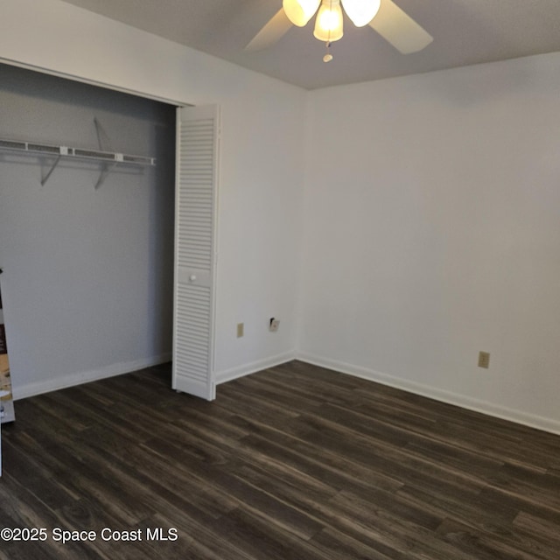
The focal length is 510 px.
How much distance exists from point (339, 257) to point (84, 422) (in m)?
2.35

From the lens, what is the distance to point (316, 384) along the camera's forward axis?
4020mm

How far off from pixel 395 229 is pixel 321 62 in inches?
53.3

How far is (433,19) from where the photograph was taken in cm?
270

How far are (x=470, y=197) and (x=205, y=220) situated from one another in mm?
1876

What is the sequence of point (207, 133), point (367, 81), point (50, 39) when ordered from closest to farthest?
1. point (50, 39)
2. point (207, 133)
3. point (367, 81)

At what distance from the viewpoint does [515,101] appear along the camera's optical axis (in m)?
3.34

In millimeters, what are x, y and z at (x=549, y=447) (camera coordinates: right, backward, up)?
(1662, -3111, -1032)

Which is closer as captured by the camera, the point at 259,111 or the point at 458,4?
the point at 458,4

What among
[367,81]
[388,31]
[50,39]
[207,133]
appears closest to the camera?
[388,31]

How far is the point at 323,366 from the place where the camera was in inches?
176

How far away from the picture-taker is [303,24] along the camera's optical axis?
80.3 inches

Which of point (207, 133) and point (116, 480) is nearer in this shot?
point (116, 480)

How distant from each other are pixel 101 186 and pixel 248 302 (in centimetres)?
145

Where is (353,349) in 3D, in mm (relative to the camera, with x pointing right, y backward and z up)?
(626, -4281, -589)

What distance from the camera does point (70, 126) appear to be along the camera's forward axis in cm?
356

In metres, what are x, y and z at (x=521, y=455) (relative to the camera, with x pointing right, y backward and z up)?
(1.43, -2.99, -1.04)

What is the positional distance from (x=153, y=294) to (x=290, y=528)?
2.55m

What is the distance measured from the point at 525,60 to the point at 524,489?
262cm

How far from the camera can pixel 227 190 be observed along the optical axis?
3.86 meters

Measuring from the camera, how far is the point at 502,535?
2248mm

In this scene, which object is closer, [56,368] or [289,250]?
[56,368]

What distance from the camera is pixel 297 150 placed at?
4.42 meters
